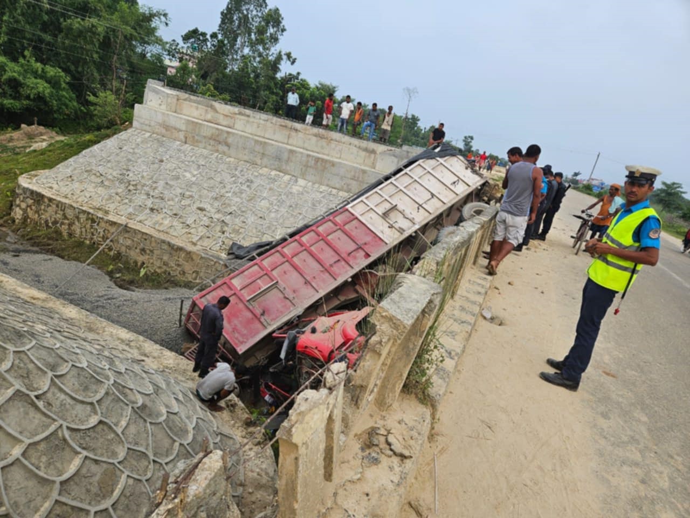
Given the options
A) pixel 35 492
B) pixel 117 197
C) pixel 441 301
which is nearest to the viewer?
pixel 35 492

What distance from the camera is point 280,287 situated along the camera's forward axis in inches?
280

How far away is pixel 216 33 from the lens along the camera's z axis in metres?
28.2

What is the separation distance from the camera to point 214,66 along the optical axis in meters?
26.5

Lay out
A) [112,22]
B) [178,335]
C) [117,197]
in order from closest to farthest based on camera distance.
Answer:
[178,335] < [117,197] < [112,22]

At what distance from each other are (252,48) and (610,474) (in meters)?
31.9

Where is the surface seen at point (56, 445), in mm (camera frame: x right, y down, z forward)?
(-1412, 914, 1917)

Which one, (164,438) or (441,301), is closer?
(164,438)

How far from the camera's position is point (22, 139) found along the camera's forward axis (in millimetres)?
16781

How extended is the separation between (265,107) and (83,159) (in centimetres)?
1117

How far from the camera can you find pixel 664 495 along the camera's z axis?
2.51 metres

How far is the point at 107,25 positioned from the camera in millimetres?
21031

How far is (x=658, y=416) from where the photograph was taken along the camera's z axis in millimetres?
3320

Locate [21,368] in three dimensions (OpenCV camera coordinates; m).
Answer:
(-1.65, 0.56, 2.00)

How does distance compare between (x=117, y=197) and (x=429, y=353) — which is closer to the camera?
(x=429, y=353)

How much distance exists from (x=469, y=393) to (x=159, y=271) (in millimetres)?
9564

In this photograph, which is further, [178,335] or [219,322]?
[178,335]

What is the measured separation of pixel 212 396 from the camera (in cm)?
363

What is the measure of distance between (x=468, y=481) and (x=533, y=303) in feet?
11.3

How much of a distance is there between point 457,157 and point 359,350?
693 centimetres

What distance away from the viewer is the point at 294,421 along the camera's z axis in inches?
51.3

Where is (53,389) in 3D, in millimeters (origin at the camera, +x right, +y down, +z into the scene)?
(-1535, 686, 2064)

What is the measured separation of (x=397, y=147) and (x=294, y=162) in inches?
124
